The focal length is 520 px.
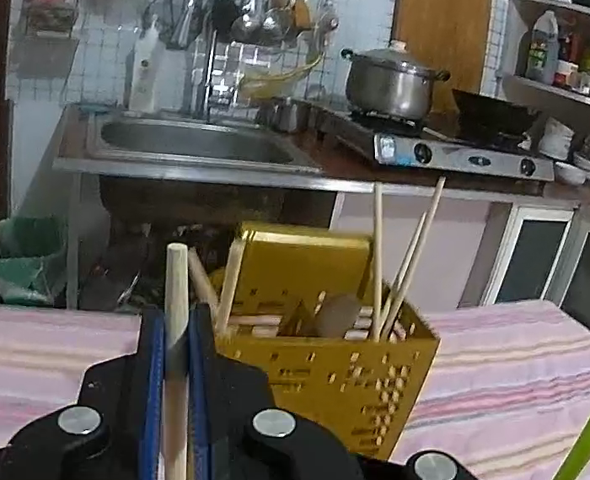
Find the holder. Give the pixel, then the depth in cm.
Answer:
[331, 380], 31.7 cm

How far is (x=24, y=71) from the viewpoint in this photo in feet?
4.254

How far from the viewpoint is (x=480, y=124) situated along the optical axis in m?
1.530

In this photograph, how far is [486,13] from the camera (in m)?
1.755

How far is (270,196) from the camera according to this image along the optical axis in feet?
3.957

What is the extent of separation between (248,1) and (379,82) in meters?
0.439

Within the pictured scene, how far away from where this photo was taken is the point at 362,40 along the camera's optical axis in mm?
1621

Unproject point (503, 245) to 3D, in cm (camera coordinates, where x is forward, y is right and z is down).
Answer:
(143.9, 61.4, 2.5)

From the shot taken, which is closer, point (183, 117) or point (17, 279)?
point (17, 279)

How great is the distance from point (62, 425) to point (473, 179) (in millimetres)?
1420

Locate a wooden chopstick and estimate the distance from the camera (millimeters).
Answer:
(174, 466), 110 millimeters

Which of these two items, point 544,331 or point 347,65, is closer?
point 544,331

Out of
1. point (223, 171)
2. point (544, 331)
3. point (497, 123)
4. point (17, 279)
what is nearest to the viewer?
point (544, 331)

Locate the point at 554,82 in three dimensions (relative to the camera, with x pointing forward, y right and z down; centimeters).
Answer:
(177.3, 103.1, -56.2)

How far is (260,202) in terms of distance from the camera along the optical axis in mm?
1198

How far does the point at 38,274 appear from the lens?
1.158 metres

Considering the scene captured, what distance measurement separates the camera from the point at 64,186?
1466mm

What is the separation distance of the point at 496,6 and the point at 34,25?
5.430 ft

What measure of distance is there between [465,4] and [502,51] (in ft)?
0.940
